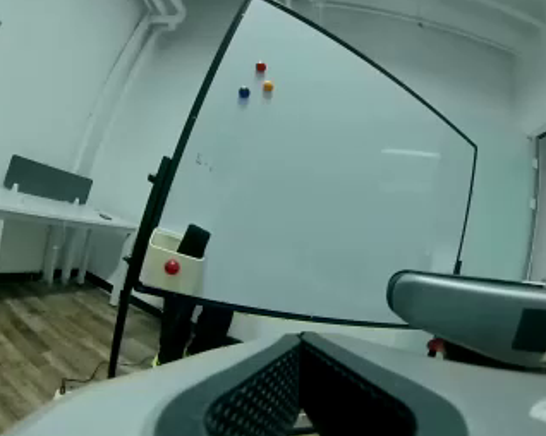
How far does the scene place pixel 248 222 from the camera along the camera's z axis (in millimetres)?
670

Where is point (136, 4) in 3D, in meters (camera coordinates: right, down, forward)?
(-1.368, -2.074, 1.945)

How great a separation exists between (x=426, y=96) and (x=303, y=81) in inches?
68.89

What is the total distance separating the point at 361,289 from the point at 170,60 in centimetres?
273.6

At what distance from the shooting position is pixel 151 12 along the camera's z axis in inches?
82.75

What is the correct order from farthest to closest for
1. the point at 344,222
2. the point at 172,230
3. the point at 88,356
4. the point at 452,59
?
the point at 452,59
the point at 88,356
the point at 344,222
the point at 172,230

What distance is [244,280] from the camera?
0.67m

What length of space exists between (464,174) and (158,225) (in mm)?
1222

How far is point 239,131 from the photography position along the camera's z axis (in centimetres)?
65.0

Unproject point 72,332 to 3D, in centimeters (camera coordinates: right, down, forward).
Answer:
(-137.8, 78.5, 147.3)

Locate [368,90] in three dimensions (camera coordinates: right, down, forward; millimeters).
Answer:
(318, -433, 784)

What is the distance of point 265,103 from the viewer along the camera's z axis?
66.9cm

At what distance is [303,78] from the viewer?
702mm

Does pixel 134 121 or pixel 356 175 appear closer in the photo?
pixel 356 175

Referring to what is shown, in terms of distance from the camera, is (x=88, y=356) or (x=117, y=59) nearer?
(x=88, y=356)

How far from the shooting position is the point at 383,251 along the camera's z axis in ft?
2.74

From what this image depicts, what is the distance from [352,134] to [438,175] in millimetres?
455

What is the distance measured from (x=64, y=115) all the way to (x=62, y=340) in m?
1.76

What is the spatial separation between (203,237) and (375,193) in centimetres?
56.3

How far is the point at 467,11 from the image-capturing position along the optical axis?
157.2cm

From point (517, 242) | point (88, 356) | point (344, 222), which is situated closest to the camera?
point (344, 222)

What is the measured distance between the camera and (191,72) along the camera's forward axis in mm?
2283

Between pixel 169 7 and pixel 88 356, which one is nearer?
pixel 88 356
